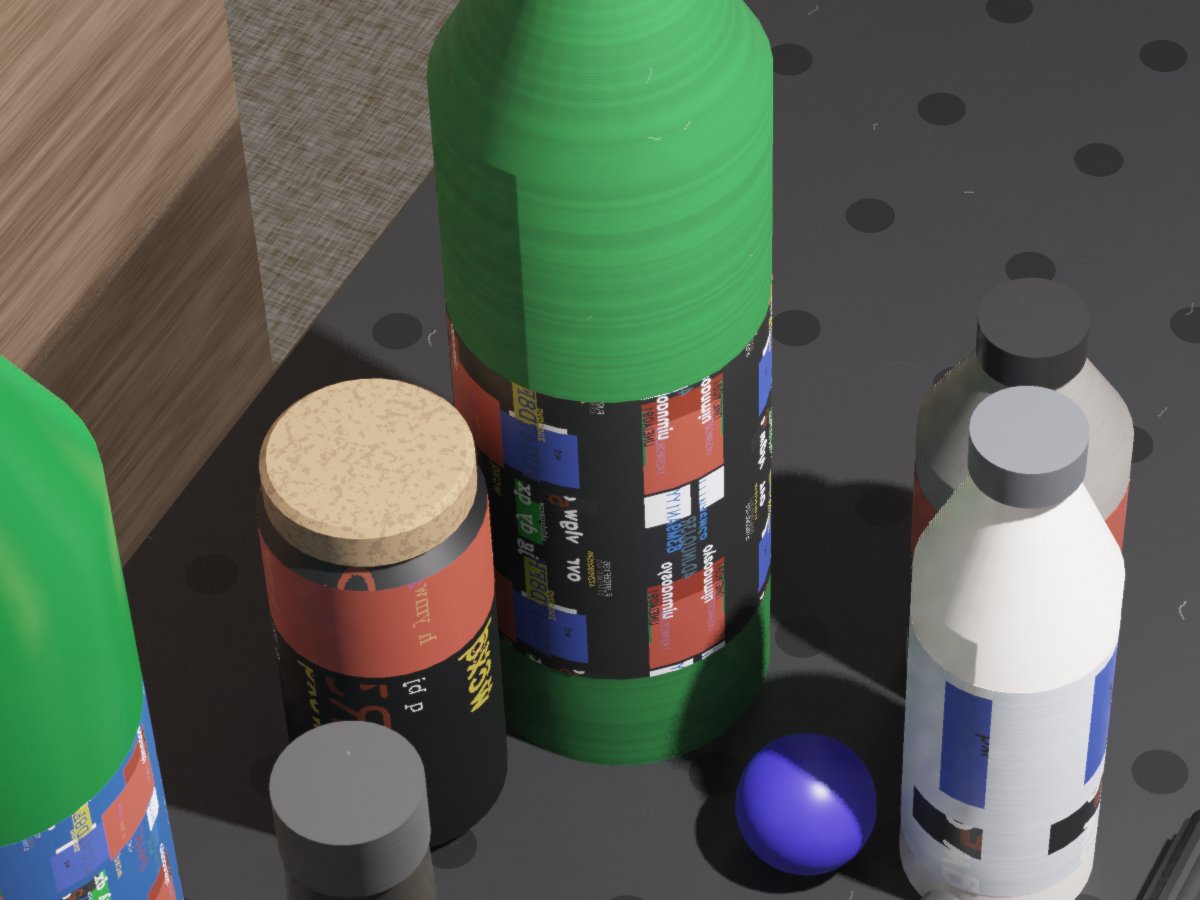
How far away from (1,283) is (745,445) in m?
0.813

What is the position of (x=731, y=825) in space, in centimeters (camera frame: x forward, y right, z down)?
(110.5, 3.8, 10.8)

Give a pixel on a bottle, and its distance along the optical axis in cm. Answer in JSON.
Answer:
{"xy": [1011, 663], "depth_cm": 99.2}

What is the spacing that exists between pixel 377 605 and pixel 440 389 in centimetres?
21.8

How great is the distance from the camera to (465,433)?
1020 millimetres

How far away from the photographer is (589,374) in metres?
0.999

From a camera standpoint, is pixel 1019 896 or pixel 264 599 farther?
pixel 264 599

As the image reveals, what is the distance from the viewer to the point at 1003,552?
3.206 ft

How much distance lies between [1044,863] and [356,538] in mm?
215

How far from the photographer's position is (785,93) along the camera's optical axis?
131.2 centimetres

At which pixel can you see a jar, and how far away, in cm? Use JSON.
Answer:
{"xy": [387, 583], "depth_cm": 101.0}

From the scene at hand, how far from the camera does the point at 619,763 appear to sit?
1.120 m

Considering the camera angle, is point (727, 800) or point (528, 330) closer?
point (528, 330)

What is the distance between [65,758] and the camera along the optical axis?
2.974 ft

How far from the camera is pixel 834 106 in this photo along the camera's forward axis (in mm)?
1307

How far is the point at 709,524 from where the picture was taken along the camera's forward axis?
1055 millimetres

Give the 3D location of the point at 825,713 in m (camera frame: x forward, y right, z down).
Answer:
(1.132, 0.066, 0.077)

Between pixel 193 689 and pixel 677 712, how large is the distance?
148 mm

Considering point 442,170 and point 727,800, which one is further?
point 727,800
